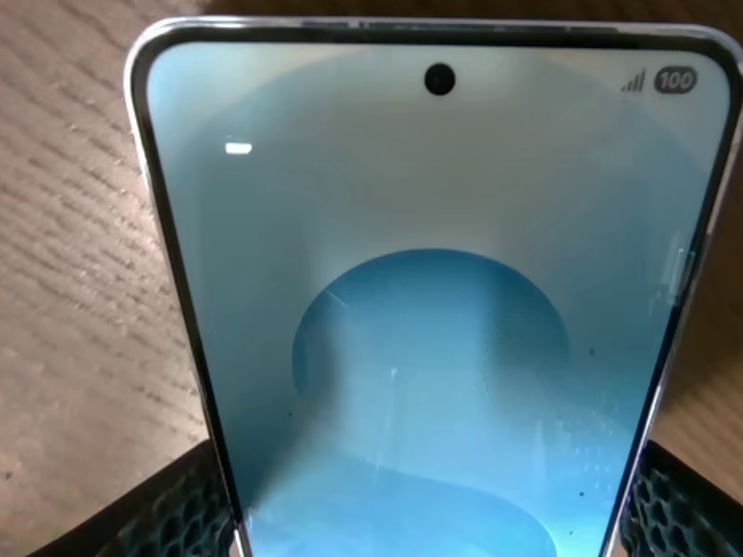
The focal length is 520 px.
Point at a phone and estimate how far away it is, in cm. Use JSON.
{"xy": [437, 183], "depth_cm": 5.9}
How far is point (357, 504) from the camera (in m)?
0.09
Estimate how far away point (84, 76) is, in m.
0.07
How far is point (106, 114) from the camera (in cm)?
7.0
